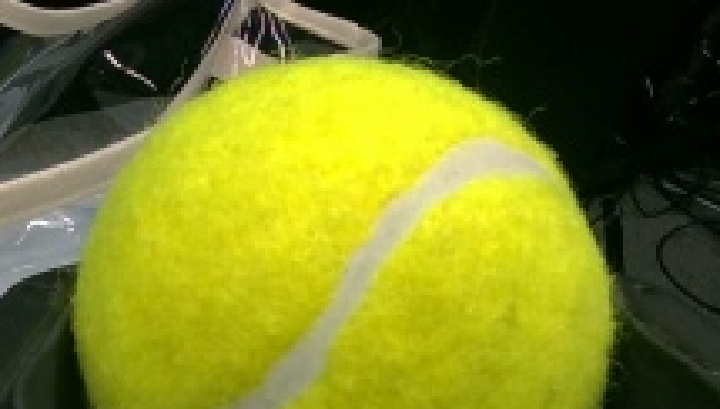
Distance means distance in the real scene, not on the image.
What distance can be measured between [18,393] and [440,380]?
0.040 metres

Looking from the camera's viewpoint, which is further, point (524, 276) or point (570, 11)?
point (570, 11)

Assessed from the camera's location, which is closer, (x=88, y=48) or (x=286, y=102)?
(x=286, y=102)

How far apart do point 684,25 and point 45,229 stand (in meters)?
1.619

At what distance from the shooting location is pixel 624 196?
1788 mm

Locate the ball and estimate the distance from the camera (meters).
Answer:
(343, 323), 0.066 meters

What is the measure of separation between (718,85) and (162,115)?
173.2 cm

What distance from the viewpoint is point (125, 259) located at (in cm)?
7.2

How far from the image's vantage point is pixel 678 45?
175.4cm

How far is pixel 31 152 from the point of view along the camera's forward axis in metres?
0.384

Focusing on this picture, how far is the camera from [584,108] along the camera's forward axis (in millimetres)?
1624

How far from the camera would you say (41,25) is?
0.282 m

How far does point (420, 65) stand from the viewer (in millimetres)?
1600

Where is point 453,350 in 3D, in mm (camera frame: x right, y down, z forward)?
(8, 13, 68)

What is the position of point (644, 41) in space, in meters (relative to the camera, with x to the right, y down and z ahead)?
(0.533, -0.304, 1.491)

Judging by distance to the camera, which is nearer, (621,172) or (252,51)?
(252,51)

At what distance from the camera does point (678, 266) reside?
1639 millimetres

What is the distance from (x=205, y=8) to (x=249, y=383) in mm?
367
